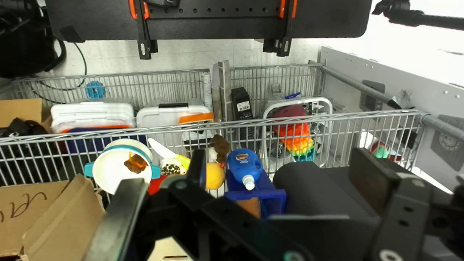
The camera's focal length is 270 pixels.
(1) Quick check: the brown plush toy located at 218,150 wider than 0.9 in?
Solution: yes
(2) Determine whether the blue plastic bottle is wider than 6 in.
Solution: no
